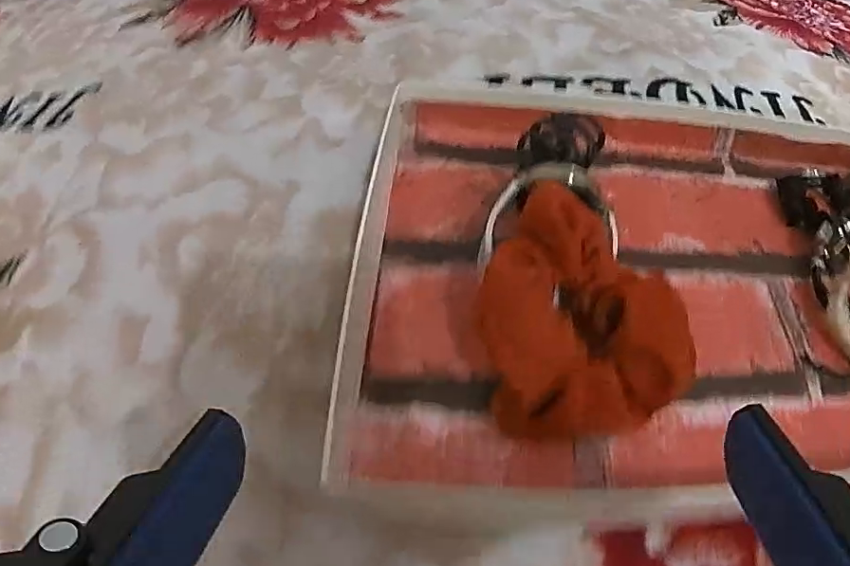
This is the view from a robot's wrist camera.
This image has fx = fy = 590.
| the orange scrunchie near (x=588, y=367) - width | 7.1 centimeters |
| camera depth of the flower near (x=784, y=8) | 58.0 centimeters |
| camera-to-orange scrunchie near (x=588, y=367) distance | 20.6 centimeters |
